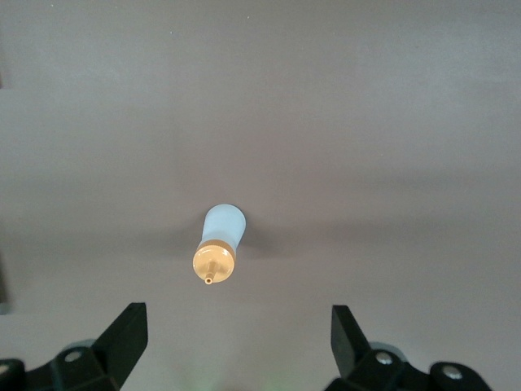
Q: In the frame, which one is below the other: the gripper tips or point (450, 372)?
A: Point (450, 372).
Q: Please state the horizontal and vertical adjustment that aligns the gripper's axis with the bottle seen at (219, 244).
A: Left by 0.042 meters, then down by 0.029 meters.
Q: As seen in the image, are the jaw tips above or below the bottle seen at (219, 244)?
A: Below.
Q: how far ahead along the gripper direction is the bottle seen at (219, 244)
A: Around 0.237 meters.
